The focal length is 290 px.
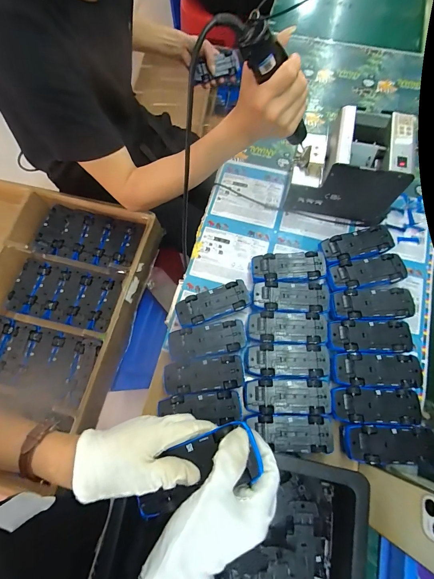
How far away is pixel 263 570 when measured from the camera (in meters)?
0.401

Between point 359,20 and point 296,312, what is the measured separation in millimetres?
1317

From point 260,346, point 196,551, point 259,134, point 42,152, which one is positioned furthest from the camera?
point 42,152

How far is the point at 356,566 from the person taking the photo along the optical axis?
0.346 metres

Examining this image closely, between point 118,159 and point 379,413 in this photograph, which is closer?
point 379,413

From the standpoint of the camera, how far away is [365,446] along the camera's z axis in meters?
0.425

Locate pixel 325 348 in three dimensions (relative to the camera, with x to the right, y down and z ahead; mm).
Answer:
(175, 95, 469)

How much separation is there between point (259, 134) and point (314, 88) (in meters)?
0.434

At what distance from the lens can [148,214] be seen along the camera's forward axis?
0.670m

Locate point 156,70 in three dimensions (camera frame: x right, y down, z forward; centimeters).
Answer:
(-25.3, -92.4, 122.0)

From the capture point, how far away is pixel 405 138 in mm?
475

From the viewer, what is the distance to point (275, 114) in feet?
1.277

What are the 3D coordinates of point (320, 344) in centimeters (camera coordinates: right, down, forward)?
(16.9, 9.0, 47.3)

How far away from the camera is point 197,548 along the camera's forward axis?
0.744 ft

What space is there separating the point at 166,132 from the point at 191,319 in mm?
643

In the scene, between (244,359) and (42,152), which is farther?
(42,152)

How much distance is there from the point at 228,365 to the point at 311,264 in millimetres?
233

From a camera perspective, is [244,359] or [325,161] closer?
[244,359]

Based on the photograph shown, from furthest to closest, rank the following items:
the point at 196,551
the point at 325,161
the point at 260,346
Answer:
the point at 325,161 > the point at 260,346 > the point at 196,551

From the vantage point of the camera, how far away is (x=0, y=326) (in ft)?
2.113

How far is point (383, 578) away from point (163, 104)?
1.482 metres

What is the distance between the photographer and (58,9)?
0.459m

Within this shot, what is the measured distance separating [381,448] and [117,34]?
902 mm
